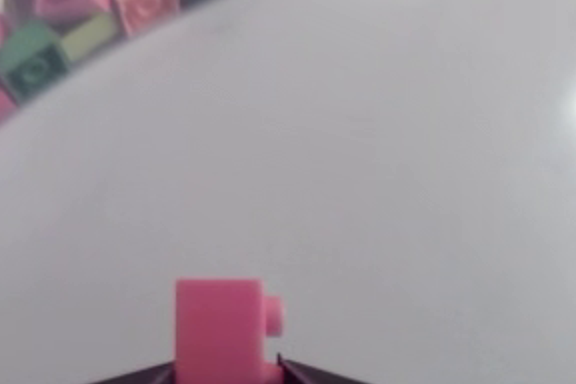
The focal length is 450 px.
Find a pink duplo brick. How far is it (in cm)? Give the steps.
Location: (219, 327)
Opposite edges: (175, 352), (265, 352)
Size in pixels = 265 − 175 = 90 px
Actual size ≈ 1.9 cm
Distance from the camera = focal length × actual size / size in pixels = 450 × 1.9 / 90 = 9.5 cm
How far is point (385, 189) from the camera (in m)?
0.198
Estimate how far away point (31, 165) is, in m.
0.202
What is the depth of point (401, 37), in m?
0.221
